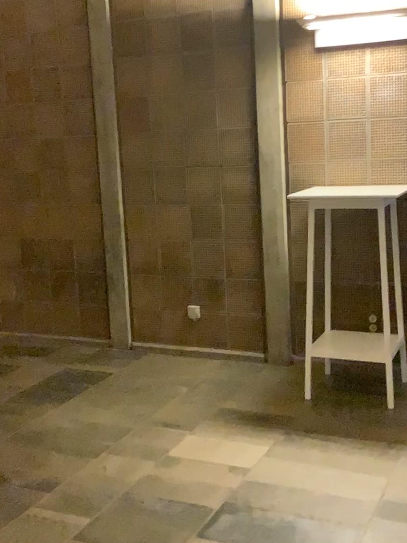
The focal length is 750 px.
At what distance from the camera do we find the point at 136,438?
3.92 meters

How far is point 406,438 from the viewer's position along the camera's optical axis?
377 cm

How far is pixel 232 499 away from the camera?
3249 millimetres

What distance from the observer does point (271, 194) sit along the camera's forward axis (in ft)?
15.8

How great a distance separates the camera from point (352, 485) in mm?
3323

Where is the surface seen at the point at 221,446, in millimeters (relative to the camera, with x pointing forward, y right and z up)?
(3784, 89, -858)

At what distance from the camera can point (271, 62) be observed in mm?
4643

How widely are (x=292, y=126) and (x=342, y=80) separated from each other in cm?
41

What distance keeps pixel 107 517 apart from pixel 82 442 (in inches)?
31.0

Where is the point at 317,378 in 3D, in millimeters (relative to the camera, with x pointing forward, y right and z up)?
(4682, 698, -655)

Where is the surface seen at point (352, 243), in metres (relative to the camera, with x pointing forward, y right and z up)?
(4.58, 0.91, 0.17)

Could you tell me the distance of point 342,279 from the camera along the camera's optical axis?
183 inches

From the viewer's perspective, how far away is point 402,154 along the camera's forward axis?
446 cm

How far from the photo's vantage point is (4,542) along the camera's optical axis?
9.81 feet
